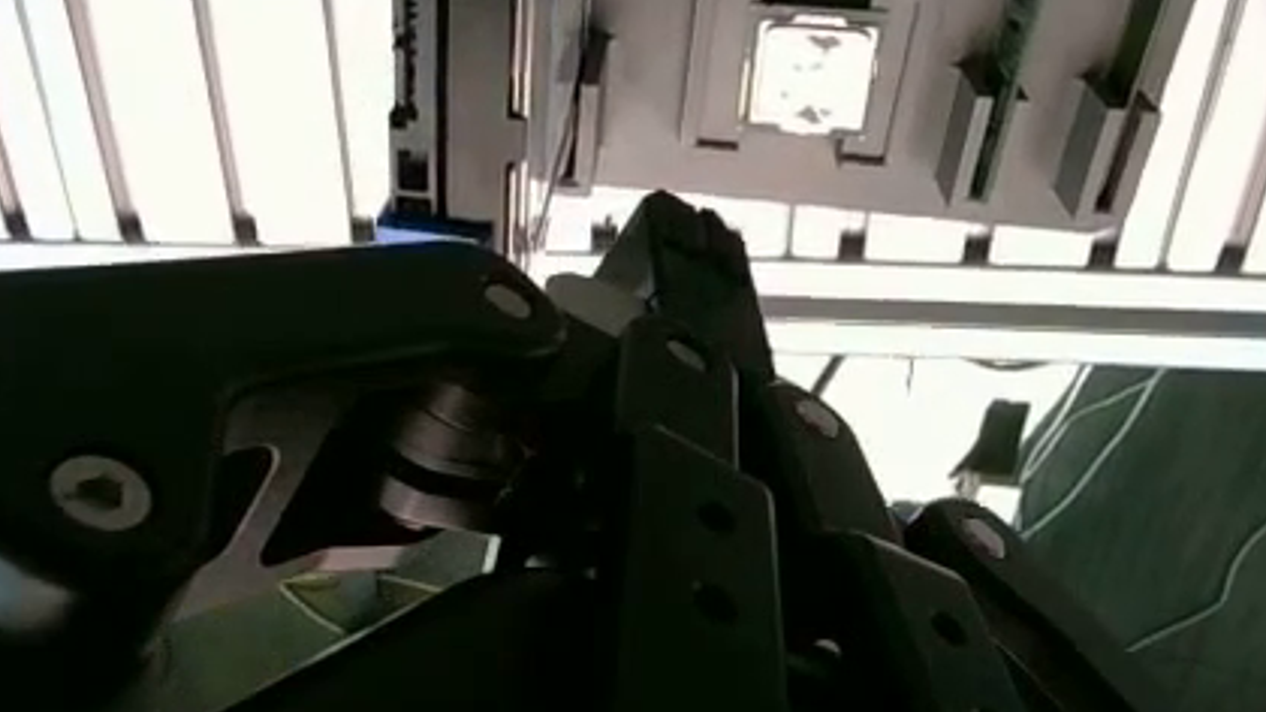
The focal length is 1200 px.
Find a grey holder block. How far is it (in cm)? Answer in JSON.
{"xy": [1107, 149], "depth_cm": 32.9}
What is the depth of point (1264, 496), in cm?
147.6
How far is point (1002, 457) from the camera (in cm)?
146.8
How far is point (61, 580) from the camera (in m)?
0.069
